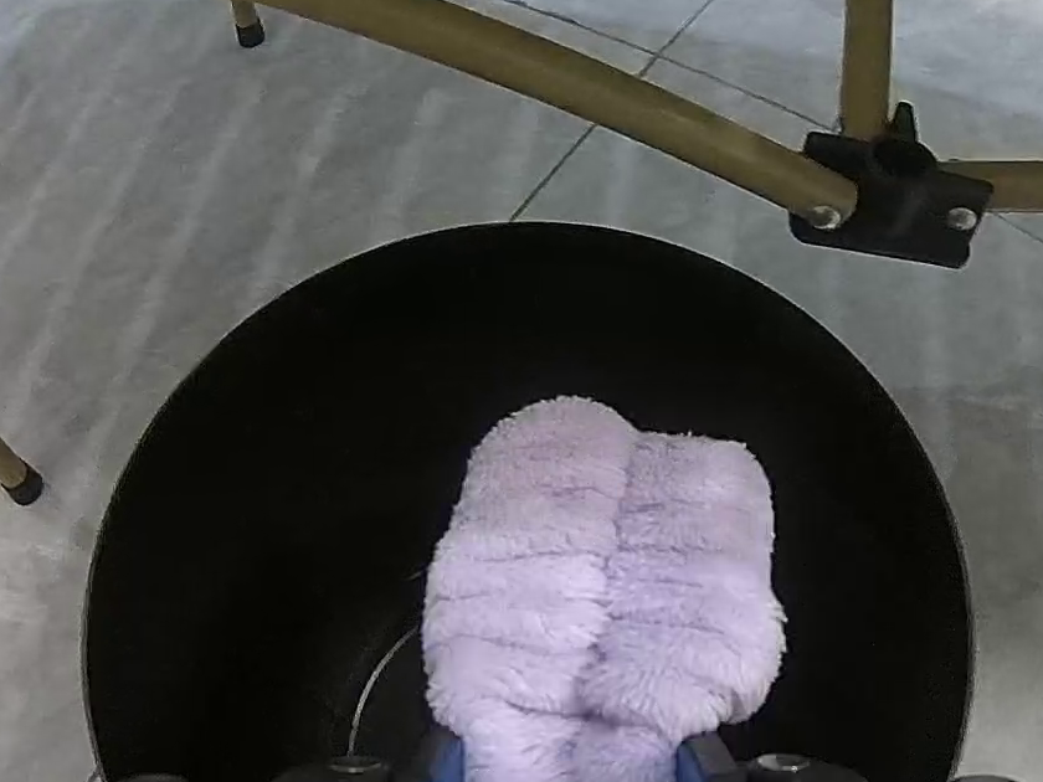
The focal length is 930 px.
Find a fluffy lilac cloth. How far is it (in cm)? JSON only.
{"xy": [604, 582], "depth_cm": 14.4}
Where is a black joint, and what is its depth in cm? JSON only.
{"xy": [895, 185], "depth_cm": 20.6}
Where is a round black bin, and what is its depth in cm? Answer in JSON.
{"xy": [206, 564], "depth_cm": 26.0}
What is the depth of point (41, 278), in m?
0.569
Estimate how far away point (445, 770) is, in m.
0.117
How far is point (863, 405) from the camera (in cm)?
23.7
